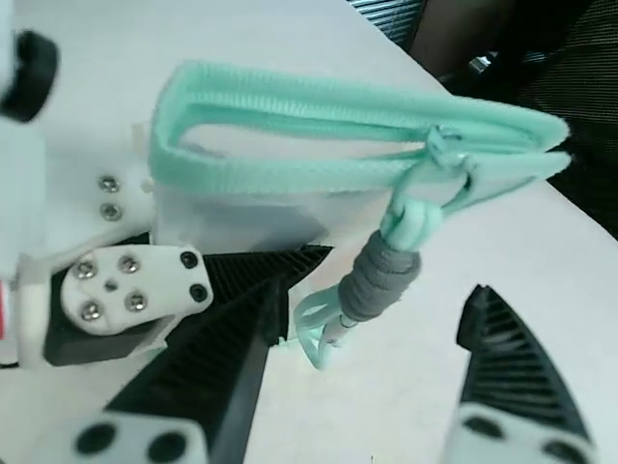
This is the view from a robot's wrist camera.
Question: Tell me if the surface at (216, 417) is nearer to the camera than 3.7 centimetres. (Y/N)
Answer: N

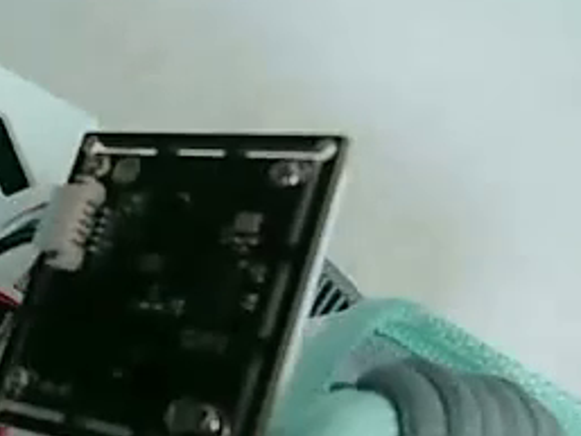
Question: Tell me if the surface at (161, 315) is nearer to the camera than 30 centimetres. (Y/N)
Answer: Y

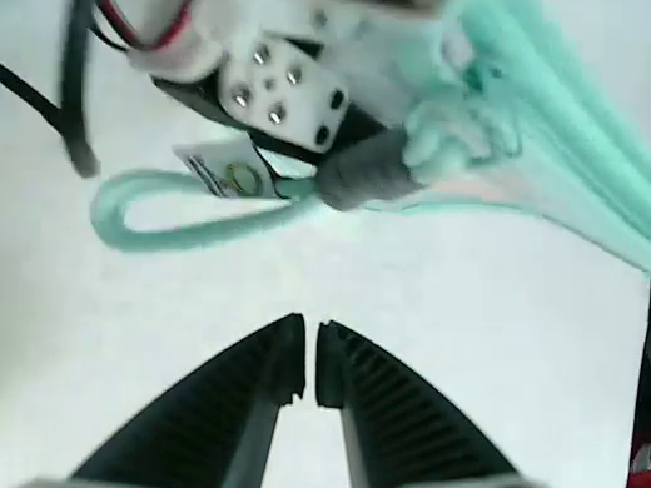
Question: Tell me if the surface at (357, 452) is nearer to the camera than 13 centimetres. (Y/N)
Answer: Y

